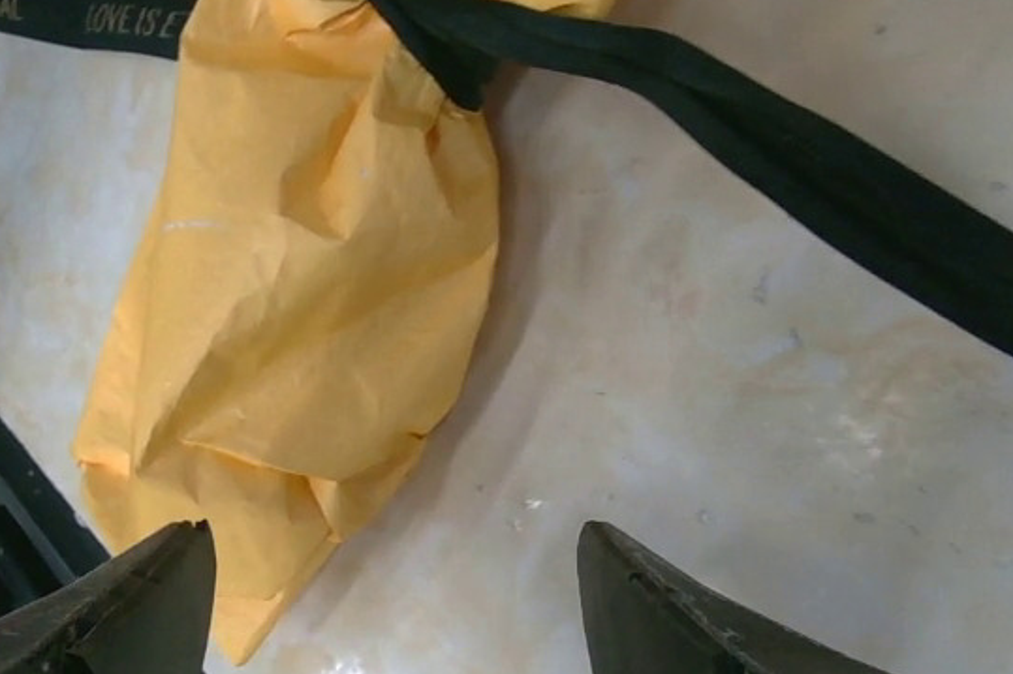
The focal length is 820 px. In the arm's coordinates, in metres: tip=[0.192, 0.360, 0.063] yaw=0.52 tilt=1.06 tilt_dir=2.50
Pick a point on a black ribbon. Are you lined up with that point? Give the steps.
Black ribbon: at (889, 220)
Going straight down, the gripper lands at: (518, 526)
Error right in the picture ≈ 0.079 m
Error up in the picture ≈ 0.052 m
Picture right, in the arm's axes = (cos(yaw), sin(yaw)) = (cos(0.52), sin(0.52)) = (0.868, 0.497)
Picture up, in the arm's axes = (-sin(yaw), cos(yaw)) = (-0.497, 0.868)
Move = error right · picture right + error up · picture up = 0.079 · (0.868, 0.497) + 0.052 · (-0.497, 0.868) = (0.043, 0.084) m
New position = tip + move = (0.192, 0.360) + (0.043, 0.084) = (0.235, 0.444) m
Length of the move = √(0.043² + 0.084²) = 0.094 m
Lined up (within 0.02 m)? 0.094 ≥ 0.02, so no
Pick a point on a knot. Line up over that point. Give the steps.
Knot: at (459, 66)
Going straight down, the gripper lands at: (518, 526)
Error right in the picture ≈ 0.009 m, ignoring height (the point only appears left of the landing spot because of the viewpoint)
Error up in the picture ≈ 0.092 m
Picture right, in the arm's axes = (cos(yaw), sin(yaw)) = (cos(0.52), sin(0.52)) = (0.868, 0.497)
Picture up, in the arm's axes = (-sin(yaw), cos(yaw)) = (-0.497, 0.868)
Move = error right · picture right + error up · picture up = 0.009 · (0.868, 0.497) + 0.092 · (-0.497, 0.868) = (-0.038, 0.084) m
New position = tip + move = (0.192, 0.360) + (-0.038, 0.084) = (0.154, 0.444) m
Length of the move = √((-0.038)² + 0.084²) = 0.092 m
Lined up to begin with (within 0.02 m)? 0.092 ≥ 0.02, so no
